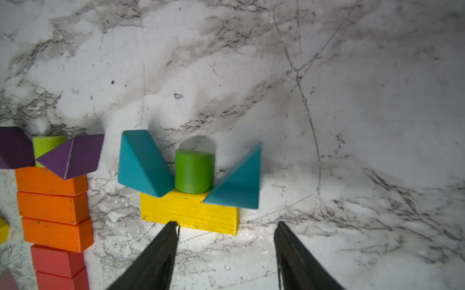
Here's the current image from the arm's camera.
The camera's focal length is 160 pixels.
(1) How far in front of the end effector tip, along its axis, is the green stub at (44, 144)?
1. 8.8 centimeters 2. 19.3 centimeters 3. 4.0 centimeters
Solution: 1
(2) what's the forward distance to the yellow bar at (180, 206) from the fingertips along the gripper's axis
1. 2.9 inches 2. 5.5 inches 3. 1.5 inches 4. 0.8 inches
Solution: 3
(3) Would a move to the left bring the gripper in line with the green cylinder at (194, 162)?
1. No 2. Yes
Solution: 2
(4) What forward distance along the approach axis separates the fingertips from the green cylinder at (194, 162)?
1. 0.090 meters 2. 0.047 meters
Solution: 2
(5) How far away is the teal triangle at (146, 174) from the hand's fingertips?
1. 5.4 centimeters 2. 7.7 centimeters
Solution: 2
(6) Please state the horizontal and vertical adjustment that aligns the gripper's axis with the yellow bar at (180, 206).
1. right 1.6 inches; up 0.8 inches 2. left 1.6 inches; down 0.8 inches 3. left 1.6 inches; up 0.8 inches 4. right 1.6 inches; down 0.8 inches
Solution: 2
